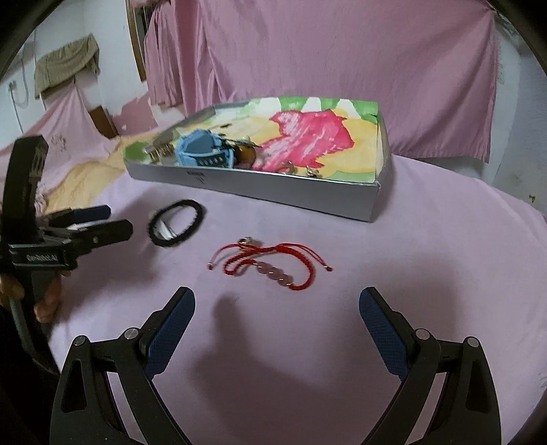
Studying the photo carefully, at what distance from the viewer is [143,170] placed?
232 millimetres

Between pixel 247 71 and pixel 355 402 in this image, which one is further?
pixel 247 71

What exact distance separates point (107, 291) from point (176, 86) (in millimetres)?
1490

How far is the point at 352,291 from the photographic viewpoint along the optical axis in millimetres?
125

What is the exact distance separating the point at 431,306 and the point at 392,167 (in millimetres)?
166

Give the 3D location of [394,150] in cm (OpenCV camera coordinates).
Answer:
(54.0, -36.6, 79.1)

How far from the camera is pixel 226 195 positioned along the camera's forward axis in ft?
0.658

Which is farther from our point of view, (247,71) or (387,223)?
(247,71)

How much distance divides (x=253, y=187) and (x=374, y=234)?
107 millimetres

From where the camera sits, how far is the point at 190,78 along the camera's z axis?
80.4cm

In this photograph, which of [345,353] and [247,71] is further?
[247,71]

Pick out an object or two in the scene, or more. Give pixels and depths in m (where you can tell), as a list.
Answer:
- shallow grey tray (274, 187): 0.167 m
- red cord bracelet (270, 264)

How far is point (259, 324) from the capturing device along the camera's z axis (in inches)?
4.64

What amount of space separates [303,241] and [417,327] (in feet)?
0.339

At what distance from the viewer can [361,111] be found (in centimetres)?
28.2

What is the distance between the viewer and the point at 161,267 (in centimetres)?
15.2

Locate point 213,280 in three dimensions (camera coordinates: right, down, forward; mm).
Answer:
(-44, 35, 142)

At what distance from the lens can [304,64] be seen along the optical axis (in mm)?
685
